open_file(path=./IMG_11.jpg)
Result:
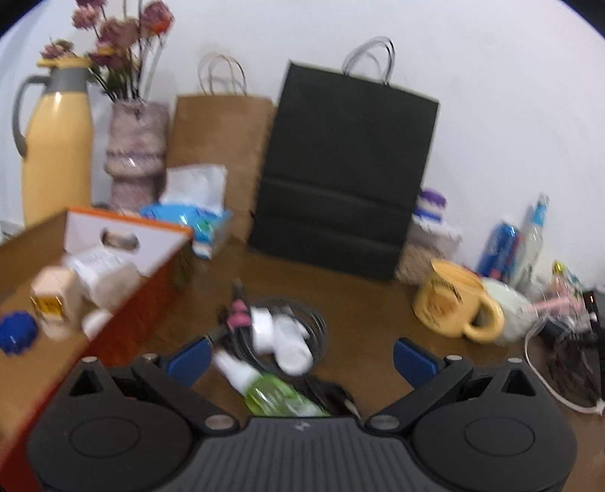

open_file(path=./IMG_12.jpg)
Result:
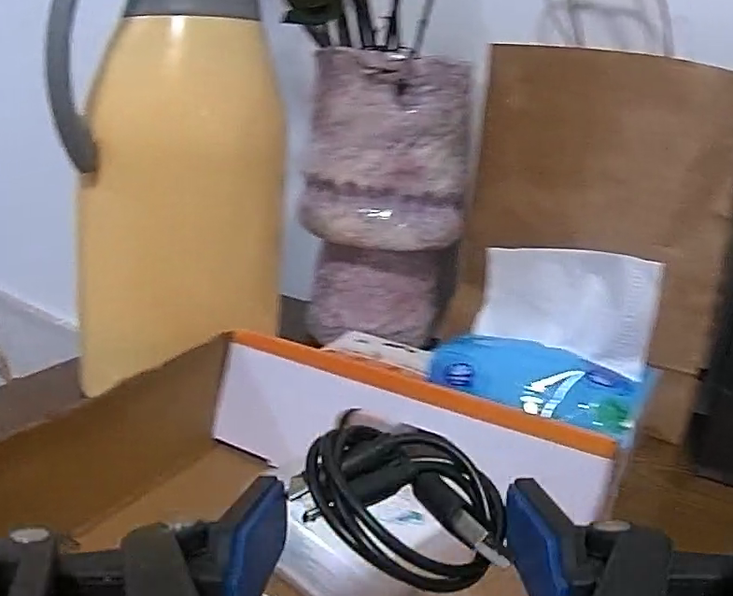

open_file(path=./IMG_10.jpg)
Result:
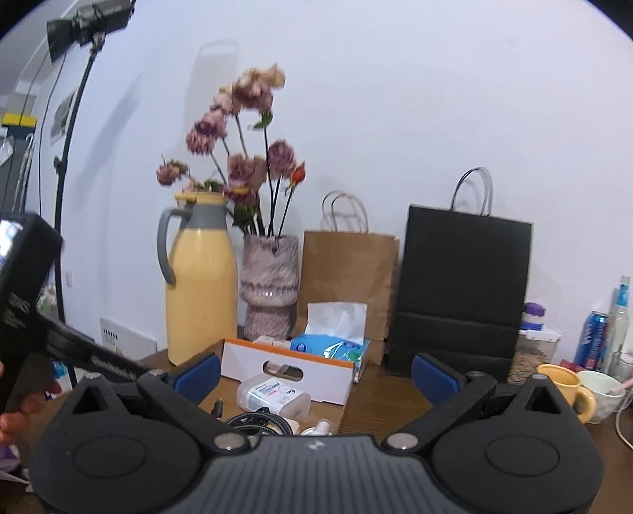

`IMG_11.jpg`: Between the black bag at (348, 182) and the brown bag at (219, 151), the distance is 24 centimetres.
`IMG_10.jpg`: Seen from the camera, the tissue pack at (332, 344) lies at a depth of 53 centimetres.
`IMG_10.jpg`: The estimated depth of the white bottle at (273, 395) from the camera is 37 centimetres.
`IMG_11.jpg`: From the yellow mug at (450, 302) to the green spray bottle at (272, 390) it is 28 centimetres.
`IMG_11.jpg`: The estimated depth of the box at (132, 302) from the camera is 19 centimetres.
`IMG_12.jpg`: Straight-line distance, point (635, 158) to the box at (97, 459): 40 centimetres.
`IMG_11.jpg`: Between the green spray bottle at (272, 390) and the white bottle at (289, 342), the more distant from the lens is the white bottle.
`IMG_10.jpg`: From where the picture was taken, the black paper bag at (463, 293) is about 50 centimetres away.
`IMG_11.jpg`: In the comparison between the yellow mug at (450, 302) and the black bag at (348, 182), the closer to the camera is the yellow mug.
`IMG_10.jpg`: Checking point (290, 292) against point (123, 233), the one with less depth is point (290, 292).
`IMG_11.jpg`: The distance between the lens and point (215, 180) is 42 centimetres.
